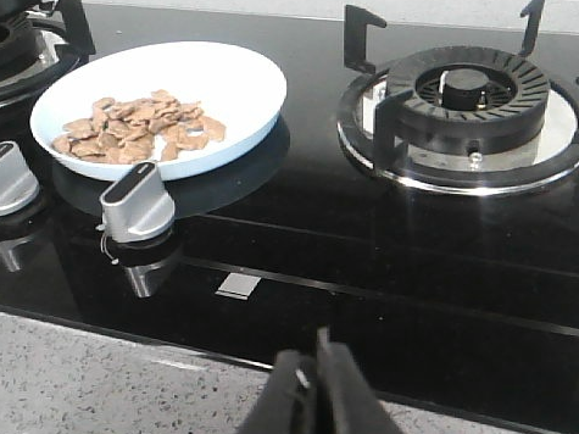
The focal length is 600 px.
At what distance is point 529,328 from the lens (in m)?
0.29

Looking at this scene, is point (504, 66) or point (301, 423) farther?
point (504, 66)

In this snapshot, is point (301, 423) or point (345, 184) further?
point (345, 184)

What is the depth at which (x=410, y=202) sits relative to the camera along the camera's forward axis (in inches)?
14.56

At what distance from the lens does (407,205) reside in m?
0.37

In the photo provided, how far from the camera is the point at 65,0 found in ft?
1.71

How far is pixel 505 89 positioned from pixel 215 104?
0.715 feet

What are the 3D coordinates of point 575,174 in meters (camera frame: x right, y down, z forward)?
(0.181, -0.026, 0.378)

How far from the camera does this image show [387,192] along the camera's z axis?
1.248ft

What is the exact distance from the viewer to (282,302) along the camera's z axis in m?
0.31

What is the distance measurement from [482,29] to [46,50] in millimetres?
404

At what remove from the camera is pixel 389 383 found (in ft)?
0.89

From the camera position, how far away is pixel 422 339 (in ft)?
0.94

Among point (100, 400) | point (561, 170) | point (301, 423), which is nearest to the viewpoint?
point (301, 423)

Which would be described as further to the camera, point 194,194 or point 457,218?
point 194,194

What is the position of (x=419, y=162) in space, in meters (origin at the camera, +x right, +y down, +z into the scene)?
(0.083, -0.035, 0.383)

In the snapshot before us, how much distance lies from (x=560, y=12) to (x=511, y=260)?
0.38 meters

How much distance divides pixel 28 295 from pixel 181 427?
12.6cm

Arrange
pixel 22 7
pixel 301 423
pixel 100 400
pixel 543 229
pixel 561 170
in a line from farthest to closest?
pixel 22 7 → pixel 561 170 → pixel 543 229 → pixel 100 400 → pixel 301 423

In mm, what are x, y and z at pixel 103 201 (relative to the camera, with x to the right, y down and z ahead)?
(-100, -8, 327)

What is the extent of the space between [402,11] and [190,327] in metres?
0.45

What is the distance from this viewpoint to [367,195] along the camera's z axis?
37.8cm

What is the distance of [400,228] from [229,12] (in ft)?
1.28
